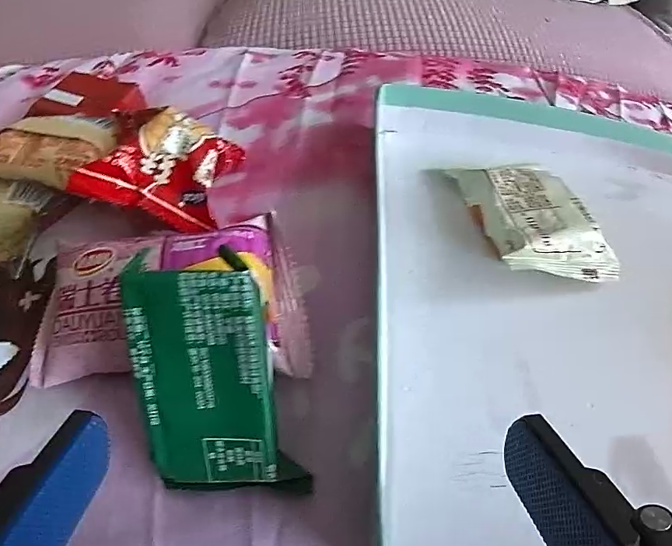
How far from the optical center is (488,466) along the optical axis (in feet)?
0.50

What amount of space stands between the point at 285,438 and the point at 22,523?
0.348 ft

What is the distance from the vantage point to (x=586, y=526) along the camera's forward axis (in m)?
0.07

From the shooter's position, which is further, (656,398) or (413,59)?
(413,59)

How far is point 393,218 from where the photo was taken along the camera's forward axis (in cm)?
22.3

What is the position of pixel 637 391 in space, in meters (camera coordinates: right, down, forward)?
(0.130, 0.050, 0.171)

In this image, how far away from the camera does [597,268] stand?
0.20 meters

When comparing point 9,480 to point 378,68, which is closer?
point 9,480

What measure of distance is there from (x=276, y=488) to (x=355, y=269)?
0.10 metres

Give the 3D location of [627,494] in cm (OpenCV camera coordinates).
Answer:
(11.3, 8.3, 14.4)

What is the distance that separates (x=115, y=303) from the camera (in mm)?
155

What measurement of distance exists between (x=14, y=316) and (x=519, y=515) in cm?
22.4

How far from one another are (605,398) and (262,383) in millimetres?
138

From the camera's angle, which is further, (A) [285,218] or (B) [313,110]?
(B) [313,110]

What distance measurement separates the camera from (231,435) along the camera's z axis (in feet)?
0.44

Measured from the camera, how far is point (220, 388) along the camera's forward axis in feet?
0.43

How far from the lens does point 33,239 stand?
20.4 centimetres

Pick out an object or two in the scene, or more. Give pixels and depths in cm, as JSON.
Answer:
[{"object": "red packet", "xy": [155, 178], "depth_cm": 19.3}, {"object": "dark green packet", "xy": [206, 372], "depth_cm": 13.1}, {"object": "pink packet", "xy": [93, 318], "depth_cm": 15.4}, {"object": "white packet", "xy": [537, 232], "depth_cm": 19.3}]
